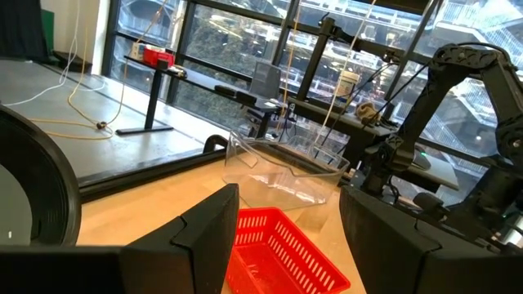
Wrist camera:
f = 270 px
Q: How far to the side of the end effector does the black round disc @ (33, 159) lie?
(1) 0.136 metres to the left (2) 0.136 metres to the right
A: 1
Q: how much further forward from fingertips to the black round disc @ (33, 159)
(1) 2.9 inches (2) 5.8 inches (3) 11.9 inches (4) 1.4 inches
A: 4
